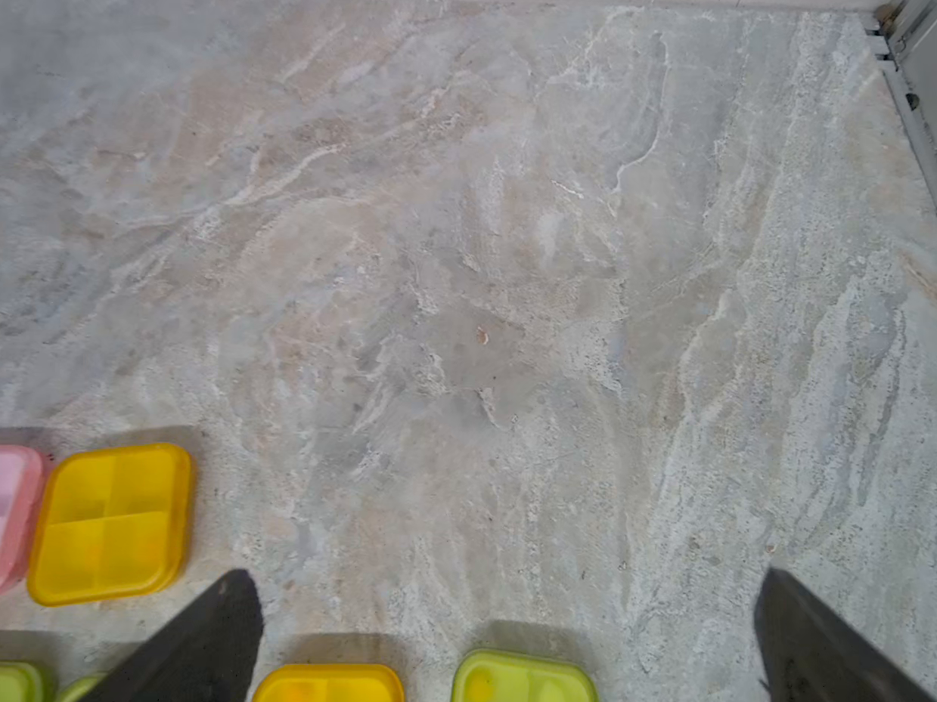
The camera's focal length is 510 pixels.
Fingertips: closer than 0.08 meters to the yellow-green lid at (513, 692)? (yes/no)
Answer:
no
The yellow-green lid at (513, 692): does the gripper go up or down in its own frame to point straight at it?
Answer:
down
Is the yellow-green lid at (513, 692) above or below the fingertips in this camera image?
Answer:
below
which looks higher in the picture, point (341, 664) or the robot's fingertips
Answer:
the robot's fingertips
